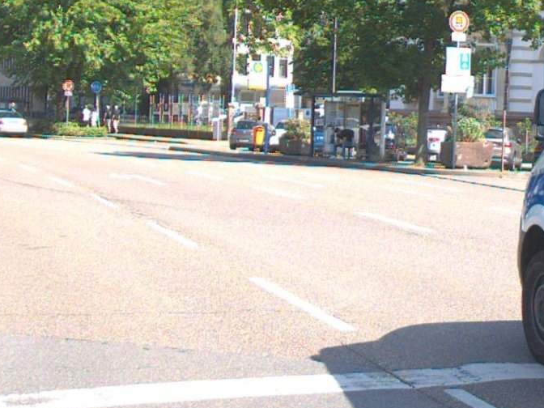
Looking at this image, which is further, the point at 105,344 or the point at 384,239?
the point at 384,239

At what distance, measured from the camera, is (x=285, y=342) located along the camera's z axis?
9041 millimetres

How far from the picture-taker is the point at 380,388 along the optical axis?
7.62 metres

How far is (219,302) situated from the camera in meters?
10.8

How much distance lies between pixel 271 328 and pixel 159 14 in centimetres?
6562

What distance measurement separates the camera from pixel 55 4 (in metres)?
74.4

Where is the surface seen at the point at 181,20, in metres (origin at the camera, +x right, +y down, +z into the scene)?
(-5.43, -10.54, 79.24)

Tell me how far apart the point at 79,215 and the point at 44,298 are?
342 inches

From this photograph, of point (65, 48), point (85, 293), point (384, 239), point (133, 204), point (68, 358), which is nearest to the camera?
point (68, 358)

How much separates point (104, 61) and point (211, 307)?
67.3 metres

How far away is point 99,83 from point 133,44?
113 inches

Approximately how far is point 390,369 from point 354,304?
2.43m

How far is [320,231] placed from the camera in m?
17.1

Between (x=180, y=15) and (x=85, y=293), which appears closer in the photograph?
(x=85, y=293)

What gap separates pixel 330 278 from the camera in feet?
40.4

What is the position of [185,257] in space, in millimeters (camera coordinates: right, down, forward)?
(-895, 530, 14052)

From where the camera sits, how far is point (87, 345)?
354 inches

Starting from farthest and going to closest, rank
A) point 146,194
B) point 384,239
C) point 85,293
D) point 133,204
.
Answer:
point 146,194 → point 133,204 → point 384,239 → point 85,293

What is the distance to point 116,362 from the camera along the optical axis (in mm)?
8504

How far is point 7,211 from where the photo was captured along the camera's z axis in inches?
800

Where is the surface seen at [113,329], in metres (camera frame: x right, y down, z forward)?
(-1.12, 0.84, 9.57)

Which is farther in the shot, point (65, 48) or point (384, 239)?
point (65, 48)

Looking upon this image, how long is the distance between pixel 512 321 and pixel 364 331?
1251 mm
